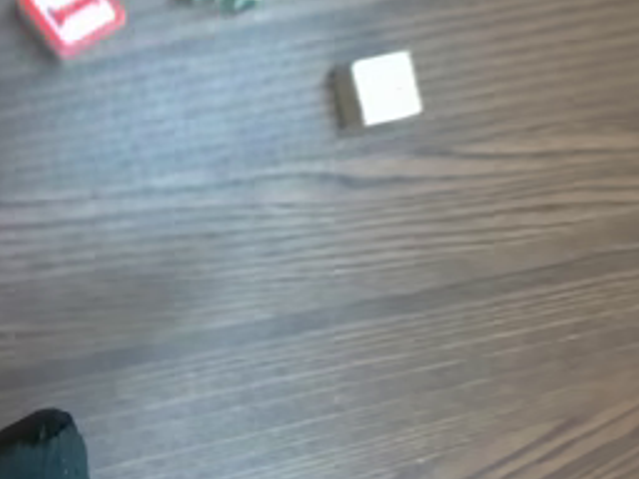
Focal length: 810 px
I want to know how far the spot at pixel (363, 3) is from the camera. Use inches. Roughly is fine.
16 inches
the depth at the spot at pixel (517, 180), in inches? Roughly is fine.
17 inches
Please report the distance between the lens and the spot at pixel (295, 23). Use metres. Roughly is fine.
0.40 metres
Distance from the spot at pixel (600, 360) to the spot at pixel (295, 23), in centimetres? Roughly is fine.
26 centimetres
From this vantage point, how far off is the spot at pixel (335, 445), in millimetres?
420 millimetres
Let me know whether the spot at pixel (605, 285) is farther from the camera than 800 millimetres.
no
